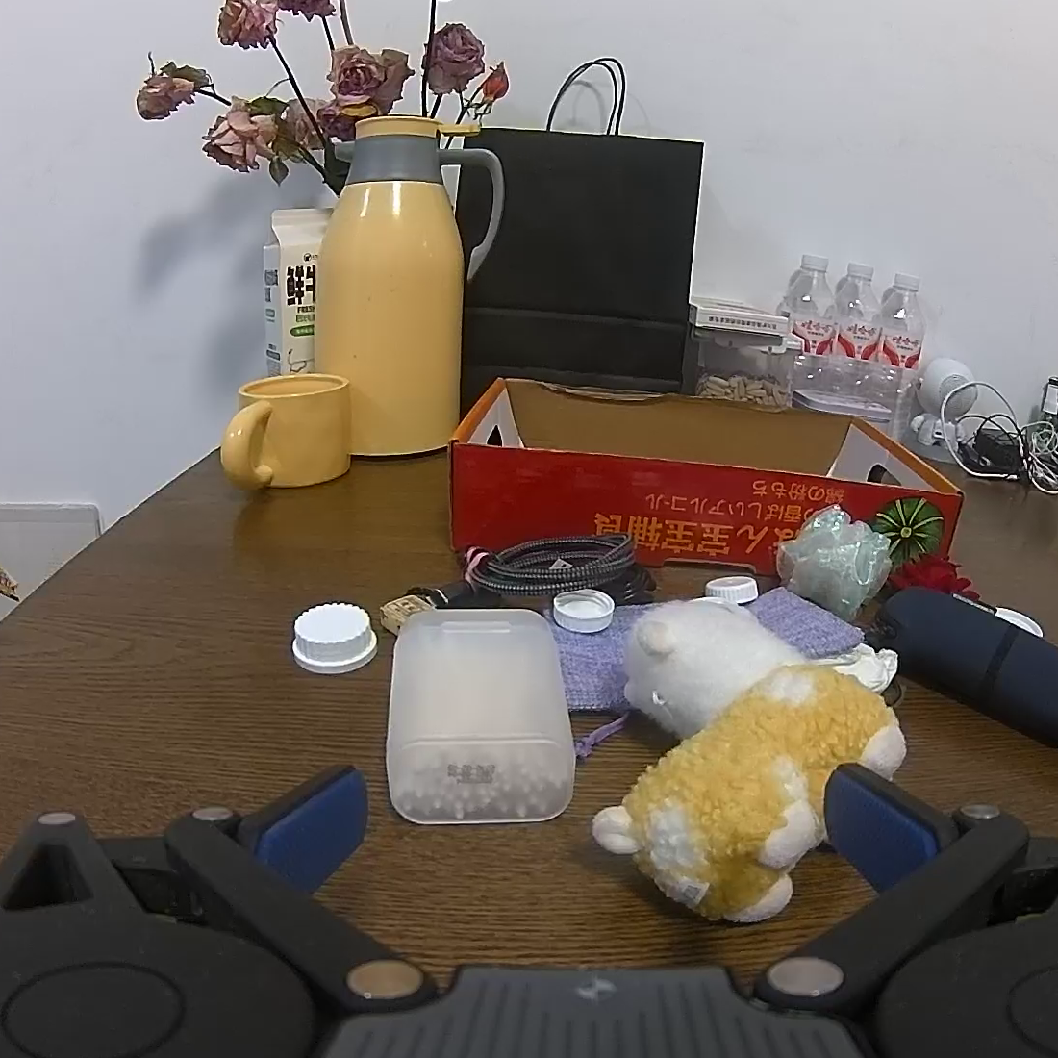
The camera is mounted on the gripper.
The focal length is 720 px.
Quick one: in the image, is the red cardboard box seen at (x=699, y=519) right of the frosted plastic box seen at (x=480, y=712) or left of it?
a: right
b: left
a
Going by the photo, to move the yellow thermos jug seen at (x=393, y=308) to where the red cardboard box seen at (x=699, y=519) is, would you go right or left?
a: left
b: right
b
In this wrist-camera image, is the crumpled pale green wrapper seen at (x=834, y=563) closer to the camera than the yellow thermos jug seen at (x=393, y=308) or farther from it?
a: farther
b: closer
b
